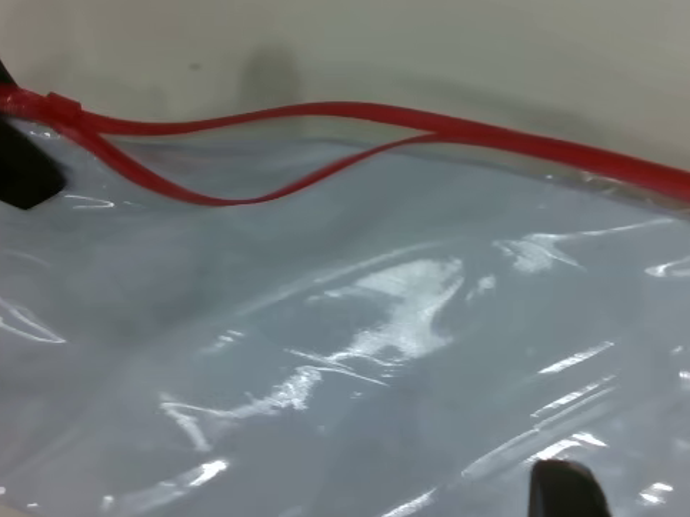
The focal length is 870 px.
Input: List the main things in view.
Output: Clear bag, red zipper, black gripper tips, pale surface
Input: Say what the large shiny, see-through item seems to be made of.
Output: It seems to be made of thin, clear plastic.
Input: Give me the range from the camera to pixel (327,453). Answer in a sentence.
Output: Pixel (327,453) appears at a camera distance of 36.8 cm.
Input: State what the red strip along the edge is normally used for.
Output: Opening and closing the bag
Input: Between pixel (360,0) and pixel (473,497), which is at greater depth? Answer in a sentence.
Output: Between pixel (360,0) and pixel (473,497), the more distant from the lens is pixel (360,0).
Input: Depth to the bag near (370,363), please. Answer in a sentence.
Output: The estimated depth of the bag near (370,363) from the camera is 37.3 cm.
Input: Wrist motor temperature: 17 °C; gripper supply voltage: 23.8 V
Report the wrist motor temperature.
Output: The wrist motor temperature is 17 °C.
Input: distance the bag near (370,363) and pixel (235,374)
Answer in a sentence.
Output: Pixel (235,374) lies at a distance from the bag near (370,363) of about 6.3 cm.
